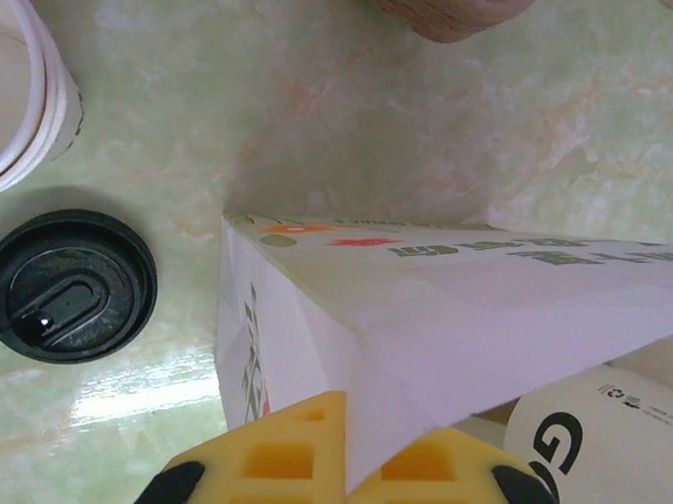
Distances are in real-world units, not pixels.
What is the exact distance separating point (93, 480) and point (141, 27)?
0.290 m

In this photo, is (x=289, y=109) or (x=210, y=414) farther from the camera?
(x=210, y=414)

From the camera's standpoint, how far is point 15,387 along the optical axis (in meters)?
0.281

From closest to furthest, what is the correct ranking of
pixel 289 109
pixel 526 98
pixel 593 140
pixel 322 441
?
pixel 322 441
pixel 289 109
pixel 526 98
pixel 593 140

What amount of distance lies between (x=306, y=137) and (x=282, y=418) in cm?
25.3

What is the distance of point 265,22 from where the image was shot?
0.287 metres

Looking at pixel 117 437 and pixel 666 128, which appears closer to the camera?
pixel 117 437

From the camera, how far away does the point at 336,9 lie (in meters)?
0.299

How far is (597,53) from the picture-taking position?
0.371 m

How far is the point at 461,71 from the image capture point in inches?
13.22

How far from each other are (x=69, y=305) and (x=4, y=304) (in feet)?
0.100

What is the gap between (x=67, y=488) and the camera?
0.303 meters

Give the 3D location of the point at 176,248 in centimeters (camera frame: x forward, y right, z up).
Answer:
(29.6, -10.3, 0.2)

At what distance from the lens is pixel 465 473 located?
6.3 centimetres

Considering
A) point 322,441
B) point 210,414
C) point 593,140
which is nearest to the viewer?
point 322,441

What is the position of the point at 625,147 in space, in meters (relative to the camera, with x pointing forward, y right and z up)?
(0.400, 0.256, 0.092)

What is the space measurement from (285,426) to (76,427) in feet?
0.938

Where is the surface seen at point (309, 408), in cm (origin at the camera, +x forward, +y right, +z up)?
(8.2, -0.5, -2.8)

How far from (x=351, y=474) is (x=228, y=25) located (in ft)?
0.934

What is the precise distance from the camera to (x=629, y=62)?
38.3cm

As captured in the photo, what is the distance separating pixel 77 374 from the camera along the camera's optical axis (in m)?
0.291

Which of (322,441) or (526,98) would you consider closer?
(322,441)

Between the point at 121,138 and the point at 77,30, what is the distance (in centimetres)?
6.2
